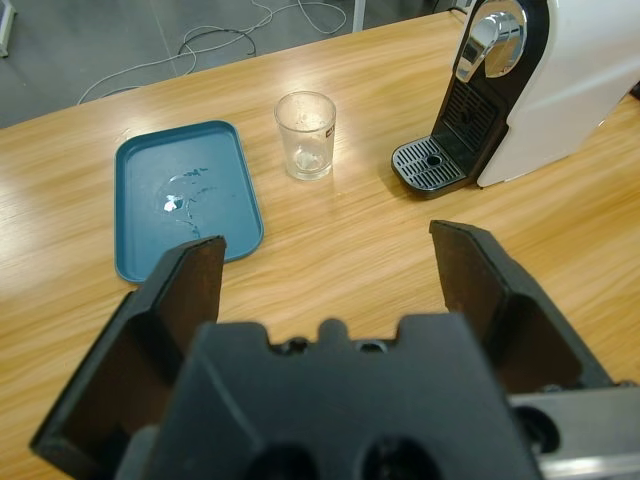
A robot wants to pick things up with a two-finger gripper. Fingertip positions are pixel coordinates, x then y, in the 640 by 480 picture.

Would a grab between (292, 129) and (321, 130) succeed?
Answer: No

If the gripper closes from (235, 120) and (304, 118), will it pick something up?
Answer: No

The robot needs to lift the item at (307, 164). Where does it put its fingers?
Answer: [[271, 133], [342, 130]]

